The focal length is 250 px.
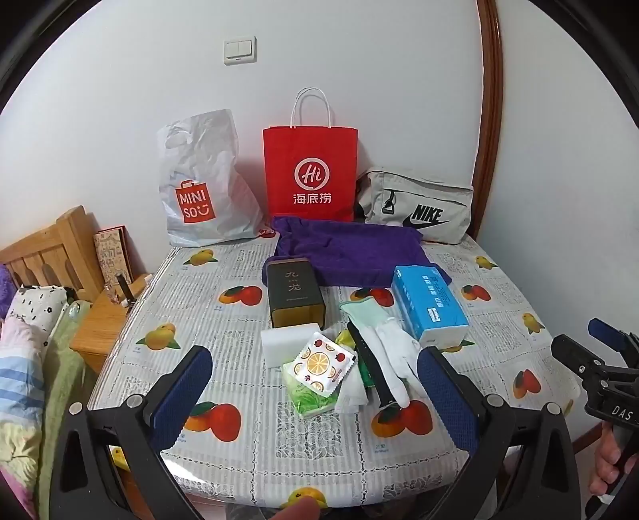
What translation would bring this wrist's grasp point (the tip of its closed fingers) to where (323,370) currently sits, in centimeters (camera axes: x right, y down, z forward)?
(1.0, 7.7, 15.2)

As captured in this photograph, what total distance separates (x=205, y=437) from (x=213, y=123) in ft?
1.776

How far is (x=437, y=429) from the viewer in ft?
0.811

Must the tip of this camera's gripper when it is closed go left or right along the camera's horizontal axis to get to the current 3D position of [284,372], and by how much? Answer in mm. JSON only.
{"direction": "left", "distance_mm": 39}

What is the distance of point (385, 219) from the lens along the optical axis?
623mm

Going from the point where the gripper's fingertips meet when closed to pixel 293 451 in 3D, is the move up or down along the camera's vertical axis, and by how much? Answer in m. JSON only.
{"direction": "down", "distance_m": 0.168}

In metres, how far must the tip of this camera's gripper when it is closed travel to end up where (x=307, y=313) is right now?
0.228

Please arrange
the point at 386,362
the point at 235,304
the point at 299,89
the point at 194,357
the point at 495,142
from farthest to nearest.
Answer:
the point at 495,142, the point at 299,89, the point at 235,304, the point at 386,362, the point at 194,357

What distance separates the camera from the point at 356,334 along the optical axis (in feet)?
1.106

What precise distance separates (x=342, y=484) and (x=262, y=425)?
4.80 inches

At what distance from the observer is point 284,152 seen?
1.734ft

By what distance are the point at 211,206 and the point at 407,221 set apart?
49.1 centimetres

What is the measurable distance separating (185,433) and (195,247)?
1.535 ft

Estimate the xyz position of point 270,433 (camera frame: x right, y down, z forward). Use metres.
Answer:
(-0.055, 0.189, 0.252)

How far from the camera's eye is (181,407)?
73 millimetres

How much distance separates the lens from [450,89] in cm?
52.5

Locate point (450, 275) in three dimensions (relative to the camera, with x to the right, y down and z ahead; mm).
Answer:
(316, -6, 514)

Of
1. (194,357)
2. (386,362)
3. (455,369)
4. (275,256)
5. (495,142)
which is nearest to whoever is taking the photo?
(194,357)

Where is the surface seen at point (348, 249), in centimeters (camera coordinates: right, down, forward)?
(7.8, -6.6, 57.3)

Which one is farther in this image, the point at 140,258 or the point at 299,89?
the point at 140,258

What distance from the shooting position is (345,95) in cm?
54.6

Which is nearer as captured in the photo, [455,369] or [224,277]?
[455,369]

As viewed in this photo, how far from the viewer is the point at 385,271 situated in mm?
459

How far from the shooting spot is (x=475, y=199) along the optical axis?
73.4 centimetres

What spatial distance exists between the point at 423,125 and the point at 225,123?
579 millimetres

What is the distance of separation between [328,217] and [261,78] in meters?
0.446

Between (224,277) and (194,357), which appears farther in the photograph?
(224,277)
